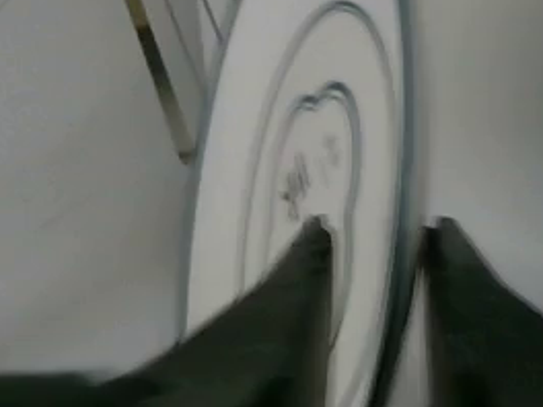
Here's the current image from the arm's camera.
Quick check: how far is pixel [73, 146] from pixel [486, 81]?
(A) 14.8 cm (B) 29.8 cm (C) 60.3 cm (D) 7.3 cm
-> C
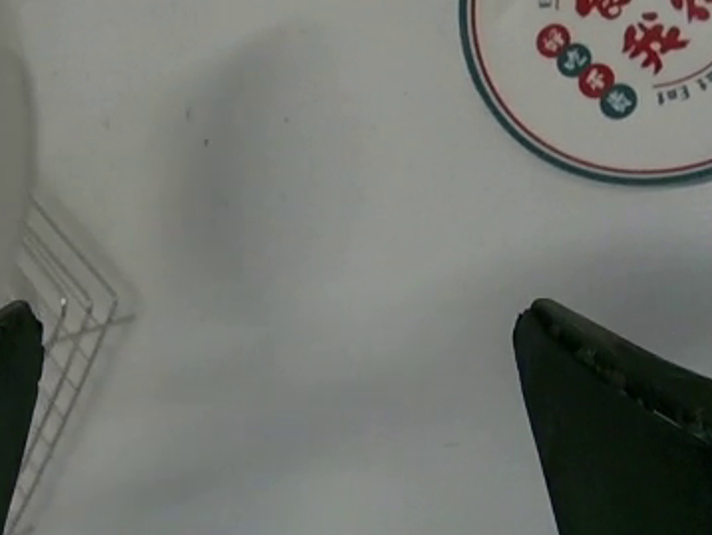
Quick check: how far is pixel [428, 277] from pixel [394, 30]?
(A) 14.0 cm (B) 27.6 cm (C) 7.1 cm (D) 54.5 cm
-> A
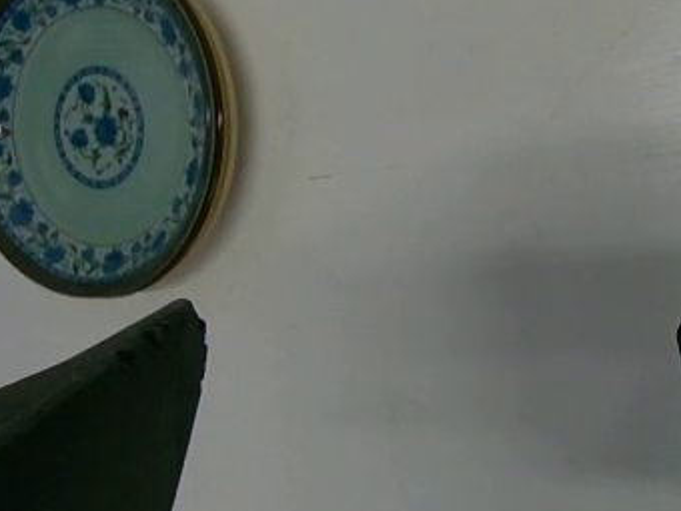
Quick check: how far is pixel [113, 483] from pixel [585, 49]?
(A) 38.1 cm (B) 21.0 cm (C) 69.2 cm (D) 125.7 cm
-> B
